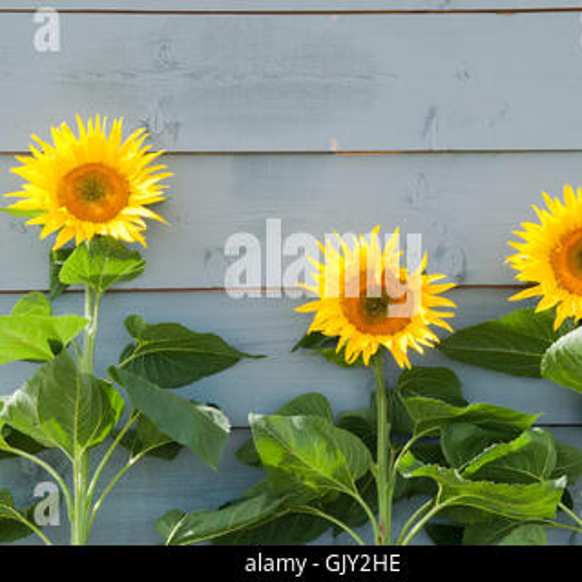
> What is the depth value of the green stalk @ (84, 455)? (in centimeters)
132.7
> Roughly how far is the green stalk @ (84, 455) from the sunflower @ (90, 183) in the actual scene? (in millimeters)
297
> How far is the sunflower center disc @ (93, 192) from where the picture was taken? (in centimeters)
135.6
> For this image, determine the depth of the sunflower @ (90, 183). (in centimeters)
135.7
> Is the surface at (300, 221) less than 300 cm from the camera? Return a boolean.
true
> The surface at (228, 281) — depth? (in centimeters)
143.6
